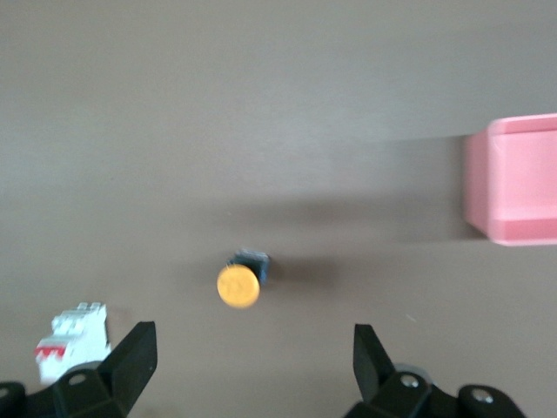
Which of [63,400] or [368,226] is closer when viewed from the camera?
[63,400]

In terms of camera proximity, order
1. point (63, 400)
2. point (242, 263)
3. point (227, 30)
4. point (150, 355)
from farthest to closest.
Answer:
1. point (227, 30)
2. point (242, 263)
3. point (150, 355)
4. point (63, 400)

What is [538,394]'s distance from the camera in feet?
1.24

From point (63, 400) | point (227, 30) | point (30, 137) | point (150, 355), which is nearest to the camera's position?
point (63, 400)

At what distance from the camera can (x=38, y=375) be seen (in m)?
0.44

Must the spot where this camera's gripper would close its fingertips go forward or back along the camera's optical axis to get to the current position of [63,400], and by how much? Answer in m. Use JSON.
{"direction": "back", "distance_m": 0.066}

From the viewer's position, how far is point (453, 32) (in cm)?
34.3

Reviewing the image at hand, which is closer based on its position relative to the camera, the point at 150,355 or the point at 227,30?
the point at 150,355

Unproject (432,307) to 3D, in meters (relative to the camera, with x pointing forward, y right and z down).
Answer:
(0.378, 0.172, 0.110)

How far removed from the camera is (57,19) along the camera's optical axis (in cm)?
38.0

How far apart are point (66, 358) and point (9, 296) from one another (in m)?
0.15

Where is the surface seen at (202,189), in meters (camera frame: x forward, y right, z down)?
(0.387, -0.090, -0.024)

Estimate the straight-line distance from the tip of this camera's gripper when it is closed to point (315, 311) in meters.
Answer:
0.24

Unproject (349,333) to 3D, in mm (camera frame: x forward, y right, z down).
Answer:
(391, 80, 144)

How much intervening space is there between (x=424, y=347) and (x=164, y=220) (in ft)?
1.10

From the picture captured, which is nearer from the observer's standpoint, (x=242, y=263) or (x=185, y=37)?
(x=242, y=263)

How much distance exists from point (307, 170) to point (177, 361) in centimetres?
28.4

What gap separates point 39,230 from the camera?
413 millimetres

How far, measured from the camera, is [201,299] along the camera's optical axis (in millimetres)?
403

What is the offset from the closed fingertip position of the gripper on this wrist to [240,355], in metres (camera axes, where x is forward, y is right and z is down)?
(0.243, -0.038, 0.116)

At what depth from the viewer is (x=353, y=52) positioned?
355 millimetres

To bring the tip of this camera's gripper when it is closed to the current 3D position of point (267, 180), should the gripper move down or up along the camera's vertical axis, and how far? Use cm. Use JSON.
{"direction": "up", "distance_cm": 9.3}

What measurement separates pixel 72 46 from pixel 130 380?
0.40 meters

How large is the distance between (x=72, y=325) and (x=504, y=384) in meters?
0.49

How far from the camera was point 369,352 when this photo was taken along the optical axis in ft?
0.40

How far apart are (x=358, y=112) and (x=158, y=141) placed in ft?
0.74

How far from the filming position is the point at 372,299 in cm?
38.3
